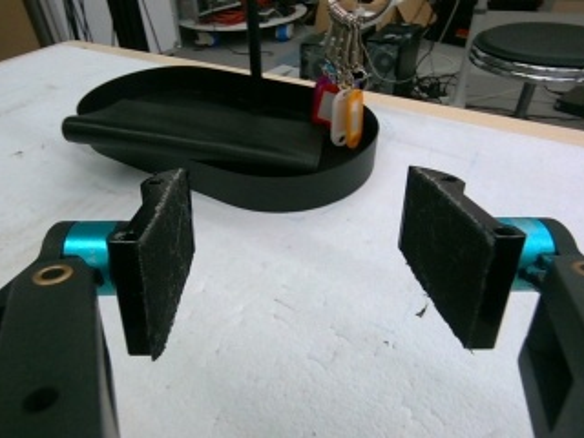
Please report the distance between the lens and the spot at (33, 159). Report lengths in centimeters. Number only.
34.8
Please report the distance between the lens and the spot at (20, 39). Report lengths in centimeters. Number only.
163.9
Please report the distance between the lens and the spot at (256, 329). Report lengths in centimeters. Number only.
20.8
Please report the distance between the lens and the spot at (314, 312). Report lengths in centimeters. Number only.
21.5
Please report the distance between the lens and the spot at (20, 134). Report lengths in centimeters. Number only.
39.0
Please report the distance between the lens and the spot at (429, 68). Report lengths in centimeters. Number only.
232.2
